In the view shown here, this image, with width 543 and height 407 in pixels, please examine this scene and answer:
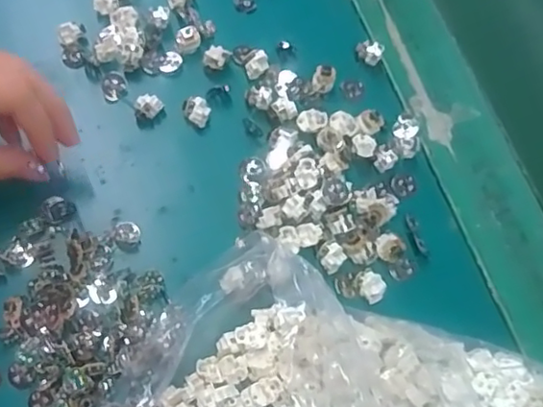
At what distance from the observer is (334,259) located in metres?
0.329

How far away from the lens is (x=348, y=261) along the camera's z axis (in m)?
0.339

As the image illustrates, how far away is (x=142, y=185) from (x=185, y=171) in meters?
0.027

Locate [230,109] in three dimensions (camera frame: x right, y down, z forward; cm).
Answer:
(-2.7, -5.7, 37.0)

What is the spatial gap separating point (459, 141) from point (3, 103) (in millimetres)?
261

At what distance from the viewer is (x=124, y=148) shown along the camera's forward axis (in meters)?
0.345

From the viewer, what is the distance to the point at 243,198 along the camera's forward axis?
1.130ft

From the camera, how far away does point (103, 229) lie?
1.066 feet

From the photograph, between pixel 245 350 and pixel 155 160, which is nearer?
pixel 245 350

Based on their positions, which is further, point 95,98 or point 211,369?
point 95,98

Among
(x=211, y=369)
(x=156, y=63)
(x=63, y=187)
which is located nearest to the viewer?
(x=211, y=369)

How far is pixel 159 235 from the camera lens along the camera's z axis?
13.01 inches

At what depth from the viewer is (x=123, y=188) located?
0.337 metres

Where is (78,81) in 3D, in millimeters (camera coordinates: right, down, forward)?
(-121, -77, 361)

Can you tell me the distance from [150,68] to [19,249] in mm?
138

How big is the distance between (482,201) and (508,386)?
0.348 feet

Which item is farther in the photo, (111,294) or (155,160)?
(155,160)

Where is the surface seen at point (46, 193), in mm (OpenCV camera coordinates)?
(-129, -6, 326)

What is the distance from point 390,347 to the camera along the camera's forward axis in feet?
1.038

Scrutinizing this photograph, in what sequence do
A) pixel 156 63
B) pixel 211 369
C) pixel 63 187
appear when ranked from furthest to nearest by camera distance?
1. pixel 156 63
2. pixel 63 187
3. pixel 211 369

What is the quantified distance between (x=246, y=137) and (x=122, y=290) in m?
0.119

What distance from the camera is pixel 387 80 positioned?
38.7cm
